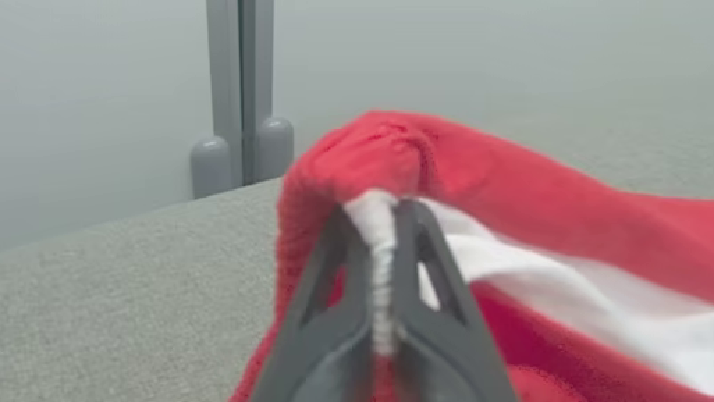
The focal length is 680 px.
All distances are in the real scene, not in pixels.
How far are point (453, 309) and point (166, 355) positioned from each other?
0.21m

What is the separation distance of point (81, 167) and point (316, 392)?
0.59 meters

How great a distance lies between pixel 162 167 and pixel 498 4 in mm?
412

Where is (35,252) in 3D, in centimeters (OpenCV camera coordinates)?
(-15.6, 2.5, 34.3)

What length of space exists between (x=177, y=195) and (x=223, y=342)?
421 millimetres

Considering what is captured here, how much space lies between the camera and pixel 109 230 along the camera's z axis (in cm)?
36.3

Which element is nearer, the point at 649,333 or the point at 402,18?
the point at 649,333

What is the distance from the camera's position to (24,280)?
12.63 inches

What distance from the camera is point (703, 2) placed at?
0.96m

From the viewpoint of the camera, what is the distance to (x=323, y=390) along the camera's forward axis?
0.07 m

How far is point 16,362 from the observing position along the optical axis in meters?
0.28

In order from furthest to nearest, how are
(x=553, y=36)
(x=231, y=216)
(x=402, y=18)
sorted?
(x=553, y=36), (x=402, y=18), (x=231, y=216)

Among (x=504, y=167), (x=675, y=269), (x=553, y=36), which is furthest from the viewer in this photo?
(x=553, y=36)

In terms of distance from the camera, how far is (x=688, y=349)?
0.15m

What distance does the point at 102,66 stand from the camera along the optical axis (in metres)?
0.57

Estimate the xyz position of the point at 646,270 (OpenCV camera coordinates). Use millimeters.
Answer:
(67, 16, 155)

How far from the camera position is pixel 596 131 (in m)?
0.47

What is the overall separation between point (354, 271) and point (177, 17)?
542 mm

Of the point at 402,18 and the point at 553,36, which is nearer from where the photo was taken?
the point at 402,18

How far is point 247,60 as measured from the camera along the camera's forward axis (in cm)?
65.7

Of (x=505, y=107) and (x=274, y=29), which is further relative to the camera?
(x=505, y=107)

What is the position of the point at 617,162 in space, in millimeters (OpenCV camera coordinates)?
(167, -25, 430)

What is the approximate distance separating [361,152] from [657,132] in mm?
426
